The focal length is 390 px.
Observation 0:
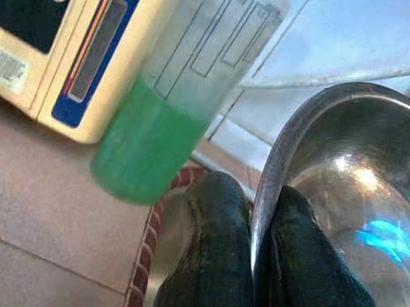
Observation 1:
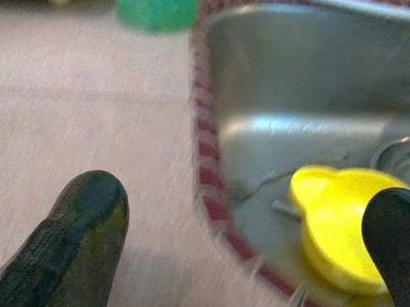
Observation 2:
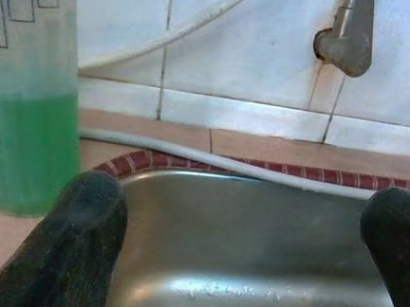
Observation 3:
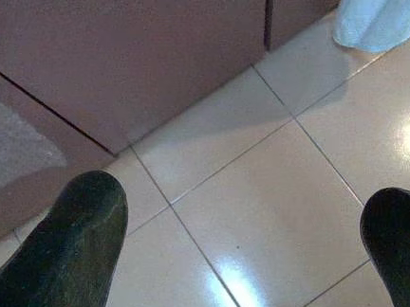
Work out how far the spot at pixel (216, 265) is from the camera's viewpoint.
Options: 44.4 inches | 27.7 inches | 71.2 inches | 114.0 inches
27.7 inches
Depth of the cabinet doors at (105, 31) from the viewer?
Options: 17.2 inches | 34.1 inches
17.2 inches
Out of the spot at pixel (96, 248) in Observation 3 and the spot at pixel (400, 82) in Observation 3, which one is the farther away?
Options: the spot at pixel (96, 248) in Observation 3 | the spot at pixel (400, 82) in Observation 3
the spot at pixel (400, 82) in Observation 3
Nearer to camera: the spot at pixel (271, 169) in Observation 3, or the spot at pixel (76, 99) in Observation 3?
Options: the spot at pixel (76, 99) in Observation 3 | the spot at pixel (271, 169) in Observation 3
the spot at pixel (76, 99) in Observation 3
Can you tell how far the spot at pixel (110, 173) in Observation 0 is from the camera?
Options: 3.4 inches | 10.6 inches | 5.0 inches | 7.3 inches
10.6 inches
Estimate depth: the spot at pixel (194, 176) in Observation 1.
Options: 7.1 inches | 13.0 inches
7.1 inches
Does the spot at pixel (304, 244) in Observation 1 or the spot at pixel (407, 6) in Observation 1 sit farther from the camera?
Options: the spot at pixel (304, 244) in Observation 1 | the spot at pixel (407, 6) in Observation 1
the spot at pixel (407, 6) in Observation 1
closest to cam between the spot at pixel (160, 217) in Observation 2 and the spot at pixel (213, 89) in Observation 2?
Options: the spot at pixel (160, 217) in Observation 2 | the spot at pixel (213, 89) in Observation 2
the spot at pixel (160, 217) in Observation 2
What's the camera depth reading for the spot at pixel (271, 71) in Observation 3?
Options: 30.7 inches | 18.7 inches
30.7 inches
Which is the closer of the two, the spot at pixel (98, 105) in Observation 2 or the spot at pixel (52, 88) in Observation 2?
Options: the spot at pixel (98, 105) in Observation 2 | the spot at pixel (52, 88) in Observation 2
the spot at pixel (52, 88) in Observation 2
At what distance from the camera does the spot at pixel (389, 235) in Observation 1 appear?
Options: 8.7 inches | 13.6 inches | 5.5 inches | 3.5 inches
3.5 inches
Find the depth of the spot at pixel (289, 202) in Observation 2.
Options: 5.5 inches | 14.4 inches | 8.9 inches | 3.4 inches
14.4 inches
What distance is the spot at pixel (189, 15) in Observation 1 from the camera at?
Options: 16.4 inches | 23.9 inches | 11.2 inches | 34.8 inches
11.2 inches
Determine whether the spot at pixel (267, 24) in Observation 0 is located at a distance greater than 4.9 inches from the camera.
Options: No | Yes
Yes
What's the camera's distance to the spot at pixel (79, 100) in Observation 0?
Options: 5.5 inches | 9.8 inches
9.8 inches
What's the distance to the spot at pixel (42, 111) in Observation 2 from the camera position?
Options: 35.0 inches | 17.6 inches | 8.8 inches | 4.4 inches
8.8 inches
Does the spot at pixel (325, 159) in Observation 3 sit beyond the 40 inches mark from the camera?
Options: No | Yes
No
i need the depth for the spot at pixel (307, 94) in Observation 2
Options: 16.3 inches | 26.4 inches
16.3 inches
